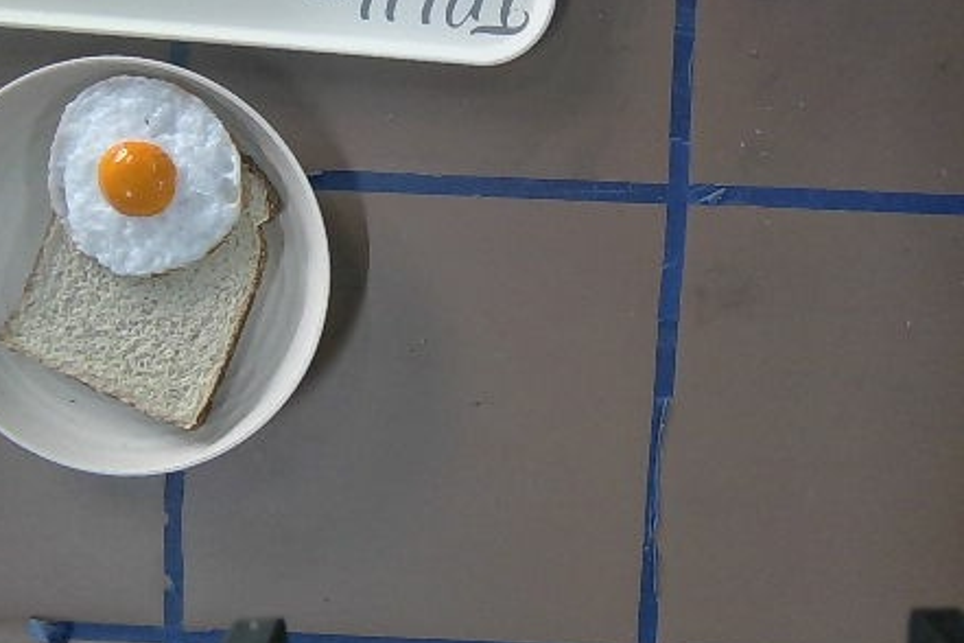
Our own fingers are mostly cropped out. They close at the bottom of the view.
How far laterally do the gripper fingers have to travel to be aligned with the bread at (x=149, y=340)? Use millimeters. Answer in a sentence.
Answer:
The side-to-side move that centers the gripper on the bread at (x=149, y=340) is 191 mm to the left.
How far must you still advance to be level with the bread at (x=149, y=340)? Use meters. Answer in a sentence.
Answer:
The fingertips would come level with the bread at (x=149, y=340) after a forward move of 0.328 m.
